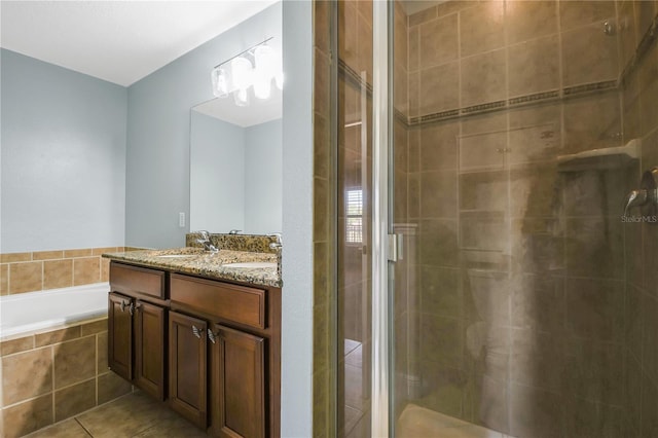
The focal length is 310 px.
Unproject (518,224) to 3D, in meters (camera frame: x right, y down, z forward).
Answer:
(0.95, 0.03, 1.53)

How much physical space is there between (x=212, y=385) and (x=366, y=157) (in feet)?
3.70

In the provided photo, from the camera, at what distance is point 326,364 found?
1.12 metres

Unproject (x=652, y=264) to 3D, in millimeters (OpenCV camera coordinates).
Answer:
(1082, 153, 1025)

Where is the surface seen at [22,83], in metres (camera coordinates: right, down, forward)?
(-2.28, -1.01, 2.28)

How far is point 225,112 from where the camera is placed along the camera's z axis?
7.13 feet

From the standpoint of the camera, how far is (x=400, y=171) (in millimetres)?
1324

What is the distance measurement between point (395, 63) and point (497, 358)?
5.01ft

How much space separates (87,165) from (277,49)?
1.97 m

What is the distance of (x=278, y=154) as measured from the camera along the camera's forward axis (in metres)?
1.91

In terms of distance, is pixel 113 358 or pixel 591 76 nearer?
pixel 591 76

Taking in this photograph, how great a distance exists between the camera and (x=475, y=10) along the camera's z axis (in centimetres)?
159

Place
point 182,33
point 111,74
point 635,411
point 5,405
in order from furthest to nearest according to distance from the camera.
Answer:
point 111,74
point 182,33
point 5,405
point 635,411

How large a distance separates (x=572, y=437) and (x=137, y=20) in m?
3.31

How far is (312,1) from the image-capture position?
1044mm

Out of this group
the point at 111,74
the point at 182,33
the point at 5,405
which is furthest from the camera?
the point at 111,74

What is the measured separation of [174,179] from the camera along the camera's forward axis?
2.45 meters

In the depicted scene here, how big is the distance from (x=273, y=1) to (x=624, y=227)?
212 cm

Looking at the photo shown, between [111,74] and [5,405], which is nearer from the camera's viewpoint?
[5,405]

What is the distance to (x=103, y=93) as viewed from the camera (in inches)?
107

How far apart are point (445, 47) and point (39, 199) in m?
3.05

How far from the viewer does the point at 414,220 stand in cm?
160

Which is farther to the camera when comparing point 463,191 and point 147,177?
point 147,177
